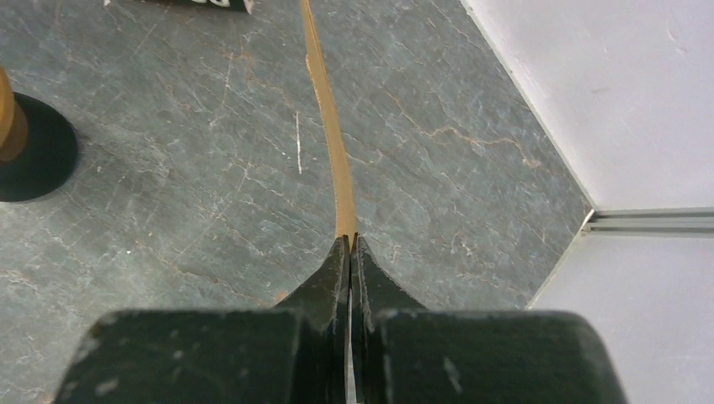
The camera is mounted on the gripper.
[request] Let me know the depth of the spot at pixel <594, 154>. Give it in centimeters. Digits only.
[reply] 53.5
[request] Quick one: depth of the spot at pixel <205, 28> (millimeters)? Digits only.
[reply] 371
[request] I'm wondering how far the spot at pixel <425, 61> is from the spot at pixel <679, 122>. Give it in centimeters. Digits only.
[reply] 31.1
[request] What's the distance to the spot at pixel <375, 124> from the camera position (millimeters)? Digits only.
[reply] 438
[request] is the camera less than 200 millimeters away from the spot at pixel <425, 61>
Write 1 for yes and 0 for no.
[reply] 0
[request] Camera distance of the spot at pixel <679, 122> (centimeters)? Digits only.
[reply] 43.1
